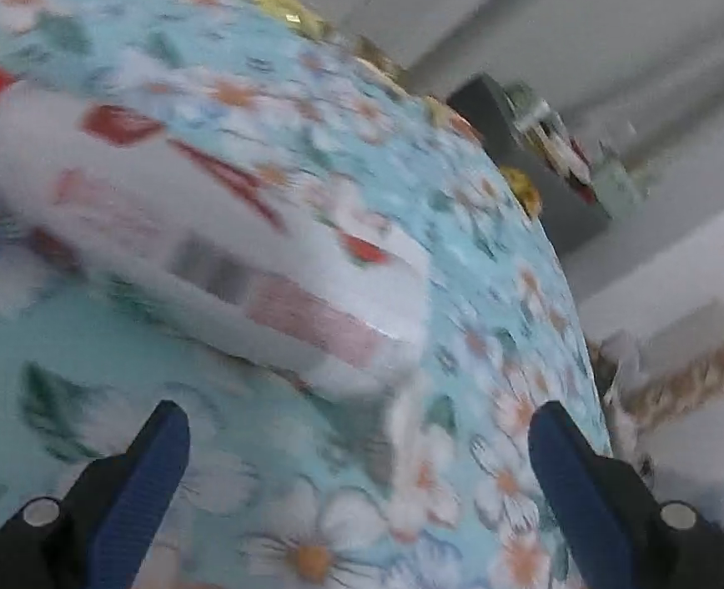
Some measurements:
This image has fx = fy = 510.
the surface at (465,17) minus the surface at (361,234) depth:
79.9 cm
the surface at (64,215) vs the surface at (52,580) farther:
the surface at (64,215)
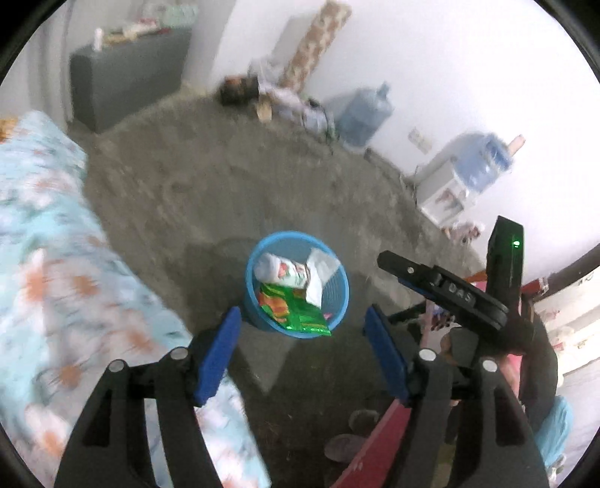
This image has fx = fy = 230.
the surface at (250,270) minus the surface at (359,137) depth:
-79.6 cm
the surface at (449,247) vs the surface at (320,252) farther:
the surface at (449,247)
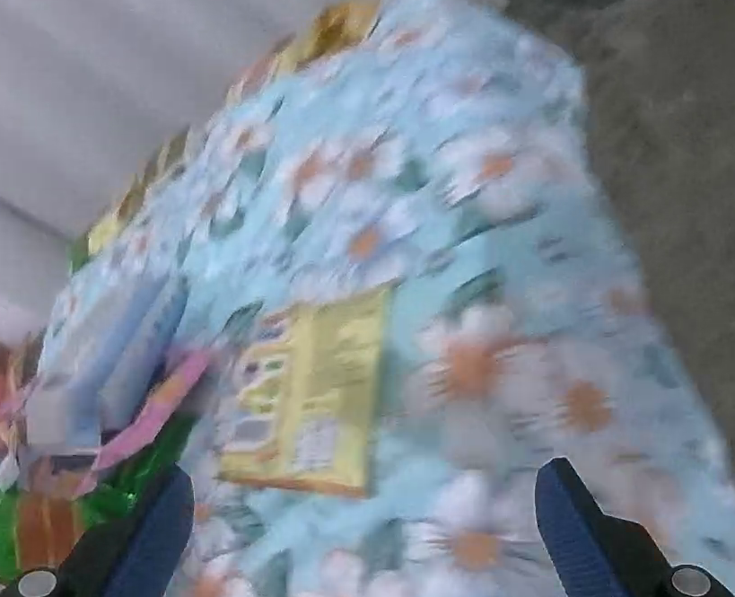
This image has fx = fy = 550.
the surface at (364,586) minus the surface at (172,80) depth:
-85.2 cm
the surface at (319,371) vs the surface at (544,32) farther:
the surface at (544,32)
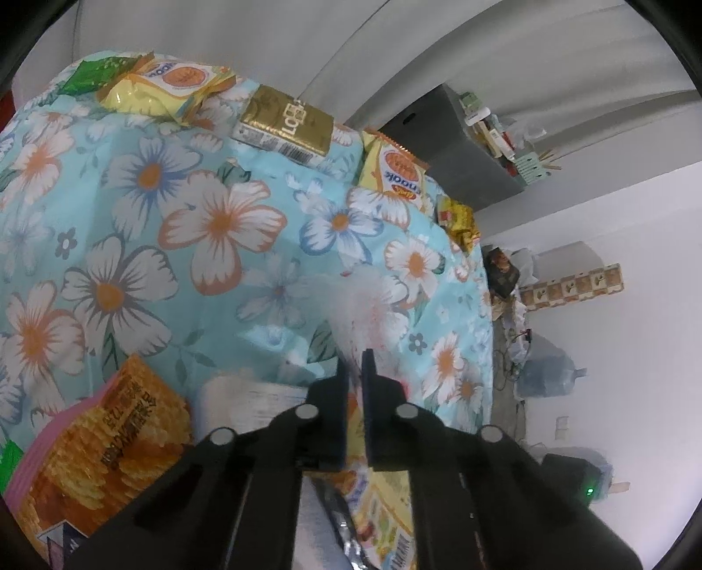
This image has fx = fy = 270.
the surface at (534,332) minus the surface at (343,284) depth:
128.1 cm
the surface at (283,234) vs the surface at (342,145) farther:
the surface at (342,145)
